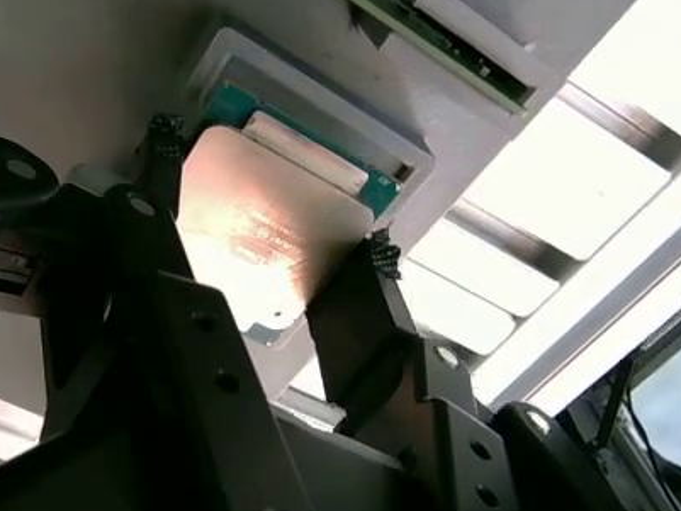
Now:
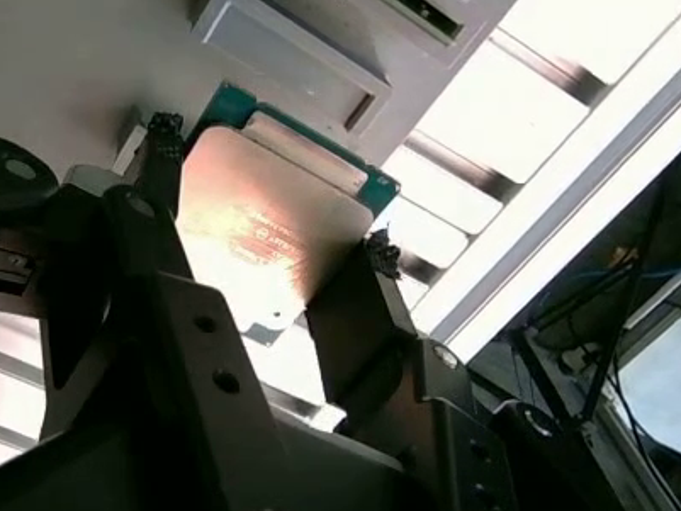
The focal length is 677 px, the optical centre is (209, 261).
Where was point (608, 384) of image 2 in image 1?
[622, 406]
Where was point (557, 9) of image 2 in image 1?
[640, 57]
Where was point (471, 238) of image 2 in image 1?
[519, 321]
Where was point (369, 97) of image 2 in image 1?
[405, 168]
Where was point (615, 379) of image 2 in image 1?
[628, 399]
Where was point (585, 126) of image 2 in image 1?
[664, 195]
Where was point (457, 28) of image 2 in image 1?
[526, 91]
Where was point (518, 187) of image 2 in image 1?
[578, 265]
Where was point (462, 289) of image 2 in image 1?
[509, 376]
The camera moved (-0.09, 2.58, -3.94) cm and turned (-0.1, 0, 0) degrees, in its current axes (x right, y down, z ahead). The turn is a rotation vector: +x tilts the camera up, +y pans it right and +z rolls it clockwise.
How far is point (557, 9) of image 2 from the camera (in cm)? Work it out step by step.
In image 1: (640, 57)
Lens distortion: too large to triangulate
Depth by eye ≈ 19.6 cm
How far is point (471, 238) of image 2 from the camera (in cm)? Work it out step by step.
In image 1: (519, 321)
Lens distortion: small
With the camera's turn undone = (519, 321) rotated by (0.1, 0, 0) degrees = (519, 320)
Parallax in y = 320 - 238 = 82 px
Pixels from centre = 320 - 261 = 59 px
Depth = (focal length × move down - pixels from centre × move ahead) / parallax = (677 × 2.58 - 59 × (-3.94)) / 82 = (1746.66 - (-232.46)) / 82 = 1979.12 / 82 = 24.1 cm
